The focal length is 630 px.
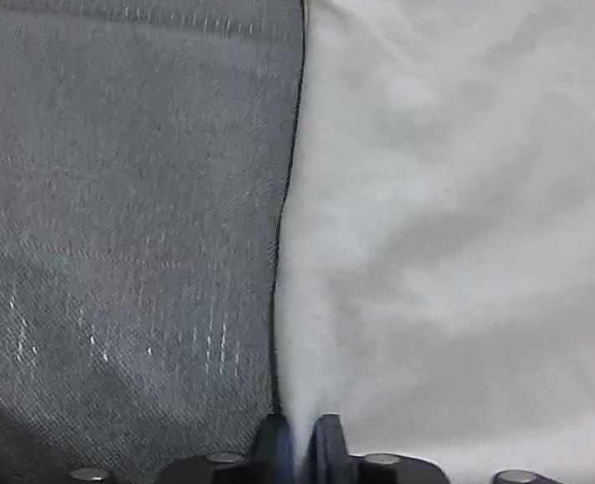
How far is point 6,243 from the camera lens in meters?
0.163

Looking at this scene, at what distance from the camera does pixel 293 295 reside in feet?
0.549

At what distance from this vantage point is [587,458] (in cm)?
16.0

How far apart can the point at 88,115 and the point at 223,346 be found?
82mm

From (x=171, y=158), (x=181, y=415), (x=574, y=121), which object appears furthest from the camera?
(x=574, y=121)

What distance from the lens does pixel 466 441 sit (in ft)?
0.523

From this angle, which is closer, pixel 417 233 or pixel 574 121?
pixel 417 233

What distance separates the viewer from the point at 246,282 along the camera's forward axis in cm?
17.5

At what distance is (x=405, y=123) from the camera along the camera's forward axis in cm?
20.2

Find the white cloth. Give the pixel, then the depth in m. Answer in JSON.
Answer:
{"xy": [575, 154], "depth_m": 0.216}

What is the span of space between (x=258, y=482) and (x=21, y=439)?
0.258 ft

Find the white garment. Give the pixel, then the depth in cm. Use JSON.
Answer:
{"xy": [533, 188], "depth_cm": 20.6}

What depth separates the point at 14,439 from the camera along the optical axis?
0.480 ft

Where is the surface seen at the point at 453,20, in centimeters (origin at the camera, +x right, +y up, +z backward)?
(5.9, 8.6, -22.8)

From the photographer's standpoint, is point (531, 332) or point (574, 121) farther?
point (574, 121)

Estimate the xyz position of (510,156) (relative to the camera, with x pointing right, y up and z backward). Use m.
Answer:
(0.073, 0.030, -0.208)

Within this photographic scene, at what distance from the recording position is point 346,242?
177mm

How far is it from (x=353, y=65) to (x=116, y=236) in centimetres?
9.7

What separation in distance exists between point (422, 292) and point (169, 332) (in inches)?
2.77
